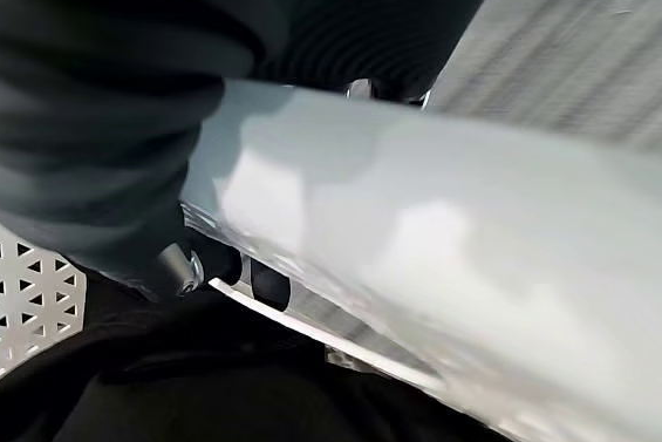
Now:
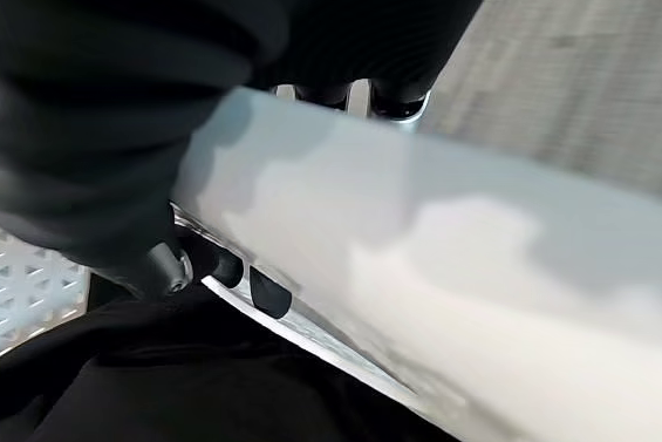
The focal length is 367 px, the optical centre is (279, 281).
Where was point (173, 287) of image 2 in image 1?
on the gripper
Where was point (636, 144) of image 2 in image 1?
[599, 20]
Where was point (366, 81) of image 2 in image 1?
on the gripper
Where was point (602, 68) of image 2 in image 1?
out of view
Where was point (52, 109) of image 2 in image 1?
on the gripper
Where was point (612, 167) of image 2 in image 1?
[568, 40]
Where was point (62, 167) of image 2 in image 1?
on the gripper
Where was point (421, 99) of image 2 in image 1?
on the gripper
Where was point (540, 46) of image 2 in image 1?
out of view
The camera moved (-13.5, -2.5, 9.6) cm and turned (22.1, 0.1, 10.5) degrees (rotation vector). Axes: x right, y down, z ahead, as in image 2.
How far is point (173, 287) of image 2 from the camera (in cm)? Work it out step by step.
In image 1: it moves with the camera, so can't triangulate
Depth by eye ≈ 9.3 cm
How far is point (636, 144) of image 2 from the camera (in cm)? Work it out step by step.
In image 1: (599, 20)
Lens distortion: small
With the camera's turn undone = (599, 20) rotated by (-22.1, -0.1, -10.5) degrees = (508, 153)
Shift in x = 508 - 636 = -128 px
Pixels from centre = 508 - 279 = 229 px
Depth = (focal length × move right - pixels from centre × move ahead) / shift = (367 × (-13.5) - 229 × 9.6) / (-128) = (-4954.5 - 2198.4) / (-128) = -7152.9 / (-128) = 55.9 cm
